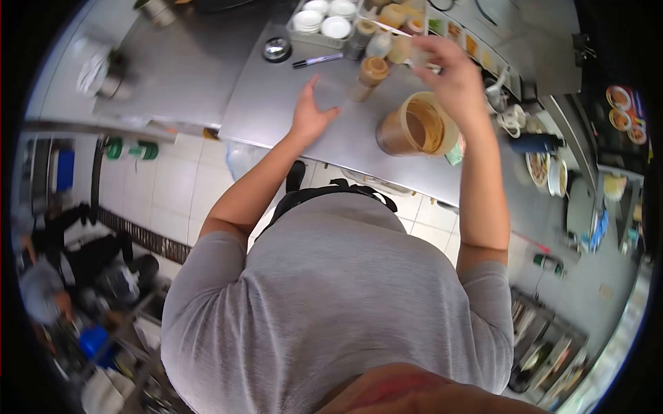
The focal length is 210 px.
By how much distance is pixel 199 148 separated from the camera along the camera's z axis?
1195 millimetres

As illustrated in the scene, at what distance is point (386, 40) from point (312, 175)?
1.054 m

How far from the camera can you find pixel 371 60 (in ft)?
1.053

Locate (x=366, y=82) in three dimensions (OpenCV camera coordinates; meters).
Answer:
(0.063, -0.261, 0.364)

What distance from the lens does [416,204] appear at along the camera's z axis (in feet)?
4.975

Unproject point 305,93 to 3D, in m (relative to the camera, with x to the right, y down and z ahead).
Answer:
(-0.057, -0.228, 0.358)

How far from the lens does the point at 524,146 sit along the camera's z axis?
22.03 inches

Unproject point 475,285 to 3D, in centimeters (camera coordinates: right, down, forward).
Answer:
(19.3, 10.1, 23.4)

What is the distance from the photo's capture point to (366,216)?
1.105 feet

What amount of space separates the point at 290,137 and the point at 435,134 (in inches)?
12.94

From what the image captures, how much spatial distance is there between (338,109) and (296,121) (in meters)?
0.087

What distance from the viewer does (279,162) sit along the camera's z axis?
0.354 m

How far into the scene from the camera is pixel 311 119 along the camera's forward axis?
1.160 ft

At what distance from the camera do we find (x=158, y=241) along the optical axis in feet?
4.143

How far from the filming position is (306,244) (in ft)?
0.641
